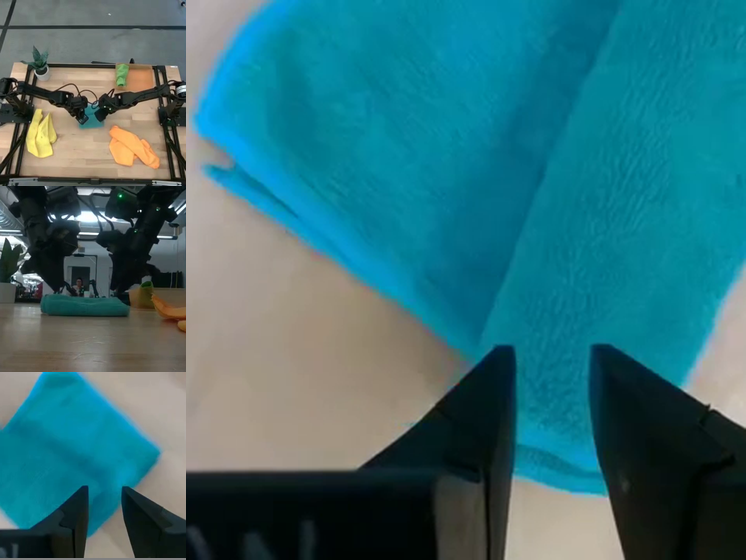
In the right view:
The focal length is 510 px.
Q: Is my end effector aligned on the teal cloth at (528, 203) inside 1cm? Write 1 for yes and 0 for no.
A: 0
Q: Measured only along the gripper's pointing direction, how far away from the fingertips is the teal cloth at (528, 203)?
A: Approx. 2.1in.
